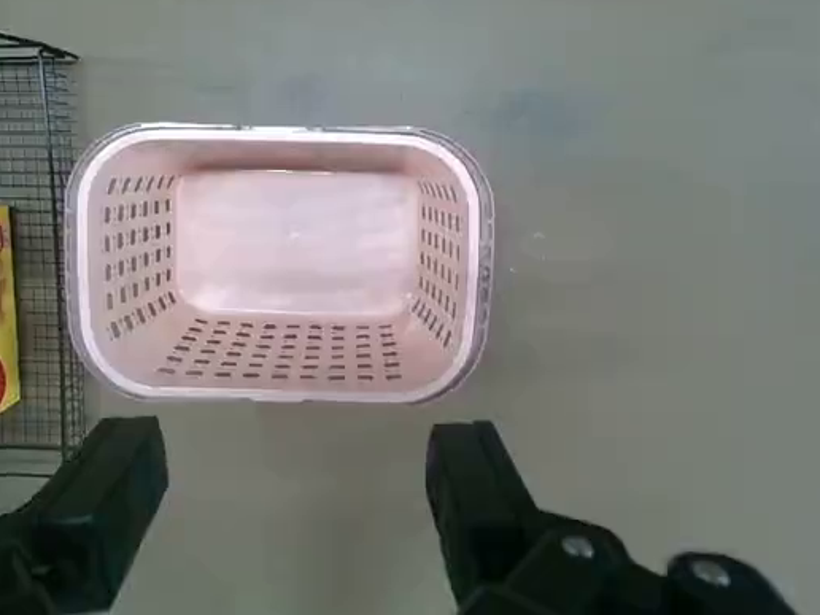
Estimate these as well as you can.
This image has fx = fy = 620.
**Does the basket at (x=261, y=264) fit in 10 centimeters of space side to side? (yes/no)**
no

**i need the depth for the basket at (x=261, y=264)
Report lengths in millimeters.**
602 millimeters

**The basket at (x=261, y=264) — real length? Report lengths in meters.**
0.297 meters

